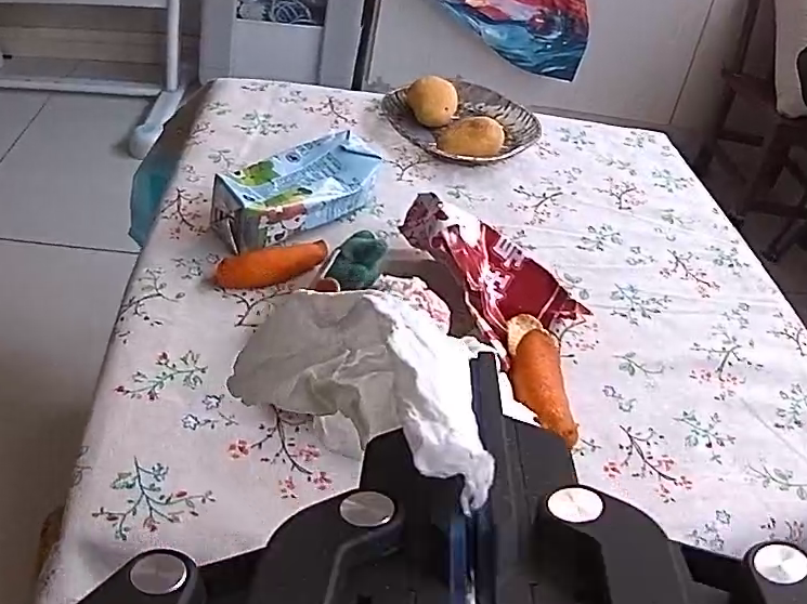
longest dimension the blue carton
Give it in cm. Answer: ~13cm
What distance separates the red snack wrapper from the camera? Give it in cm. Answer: ~45cm
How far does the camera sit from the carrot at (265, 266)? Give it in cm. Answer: ~41cm
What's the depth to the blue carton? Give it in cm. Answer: ~47cm
